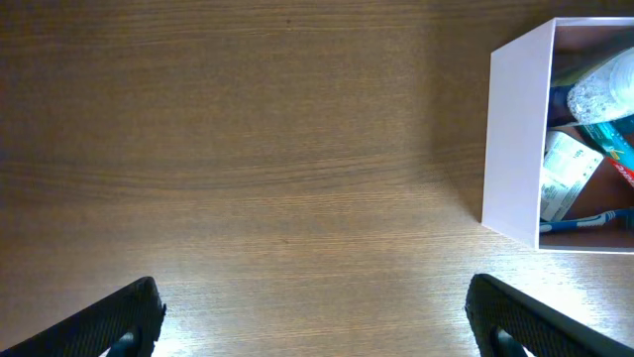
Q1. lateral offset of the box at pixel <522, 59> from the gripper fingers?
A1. Probably 18.5 centimeters right.

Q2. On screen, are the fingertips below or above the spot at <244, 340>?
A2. In the image, the fingertips are above the spot at <244, 340>.

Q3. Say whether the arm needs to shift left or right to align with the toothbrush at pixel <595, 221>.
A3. Right, judging by the image.

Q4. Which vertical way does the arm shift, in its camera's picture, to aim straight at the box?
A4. Shift up, then it points at the box.

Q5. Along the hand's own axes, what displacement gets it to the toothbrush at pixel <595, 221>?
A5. The gripper should go 29.3 centimeters right, 11.6 centimeters down and 21.2 centimeters forward.

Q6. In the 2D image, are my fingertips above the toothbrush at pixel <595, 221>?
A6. No.

